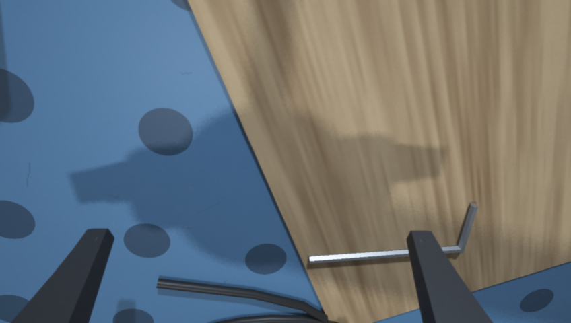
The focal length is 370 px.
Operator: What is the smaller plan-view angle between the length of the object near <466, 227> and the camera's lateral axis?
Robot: Around 0°
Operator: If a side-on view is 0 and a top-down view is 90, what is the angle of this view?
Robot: Around 60°
